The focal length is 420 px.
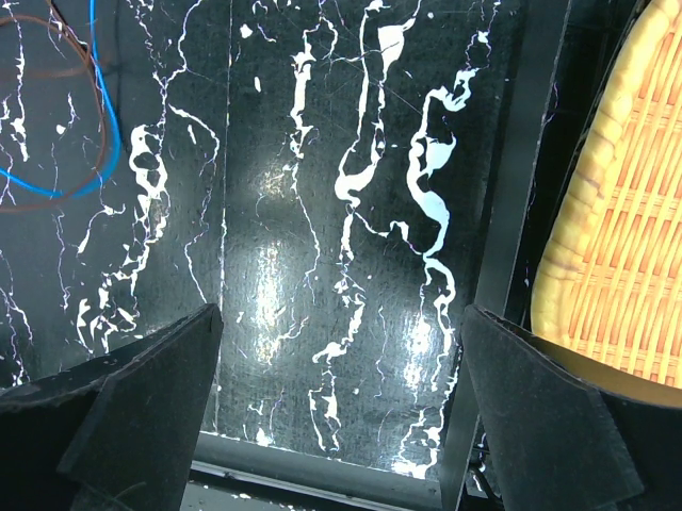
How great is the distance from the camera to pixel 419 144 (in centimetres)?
22.2

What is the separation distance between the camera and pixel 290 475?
0.951 feet

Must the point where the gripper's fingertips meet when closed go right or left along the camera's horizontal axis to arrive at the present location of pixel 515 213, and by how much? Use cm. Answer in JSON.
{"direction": "right", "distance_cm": 6.9}

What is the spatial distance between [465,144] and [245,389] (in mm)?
203

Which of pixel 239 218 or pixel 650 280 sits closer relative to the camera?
pixel 650 280

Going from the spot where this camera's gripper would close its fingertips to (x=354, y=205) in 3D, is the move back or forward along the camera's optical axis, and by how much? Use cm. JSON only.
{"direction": "forward", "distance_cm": 8.6}

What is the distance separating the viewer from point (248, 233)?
0.251 m

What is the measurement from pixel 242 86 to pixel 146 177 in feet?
0.272

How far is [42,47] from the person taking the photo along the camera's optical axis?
0.251 meters

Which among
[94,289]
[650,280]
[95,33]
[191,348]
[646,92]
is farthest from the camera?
[94,289]

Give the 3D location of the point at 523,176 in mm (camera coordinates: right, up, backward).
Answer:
(68, 32, -159)

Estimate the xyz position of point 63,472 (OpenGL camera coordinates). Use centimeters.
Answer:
(-4.5, -3.4, -6.6)

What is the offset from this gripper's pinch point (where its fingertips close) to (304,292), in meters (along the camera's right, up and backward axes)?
(-0.023, 0.000, -0.103)

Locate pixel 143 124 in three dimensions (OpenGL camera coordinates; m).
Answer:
(-0.122, 0.082, -0.249)

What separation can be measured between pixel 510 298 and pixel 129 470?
196 millimetres

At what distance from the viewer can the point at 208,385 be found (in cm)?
13.4

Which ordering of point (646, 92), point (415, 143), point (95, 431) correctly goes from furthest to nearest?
1. point (415, 143)
2. point (646, 92)
3. point (95, 431)

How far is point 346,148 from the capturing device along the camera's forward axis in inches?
9.04

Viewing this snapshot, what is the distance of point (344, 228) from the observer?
0.239 meters

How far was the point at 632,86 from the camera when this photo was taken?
0.147m

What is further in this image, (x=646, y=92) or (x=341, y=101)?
(x=341, y=101)

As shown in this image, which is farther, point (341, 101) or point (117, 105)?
point (117, 105)

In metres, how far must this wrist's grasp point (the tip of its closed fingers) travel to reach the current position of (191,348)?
0.052

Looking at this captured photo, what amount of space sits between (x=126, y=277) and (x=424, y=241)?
0.638ft

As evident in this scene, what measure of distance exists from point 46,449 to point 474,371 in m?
0.113

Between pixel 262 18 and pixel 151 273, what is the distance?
0.167 m

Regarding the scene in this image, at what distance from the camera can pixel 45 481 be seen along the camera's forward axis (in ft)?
0.208
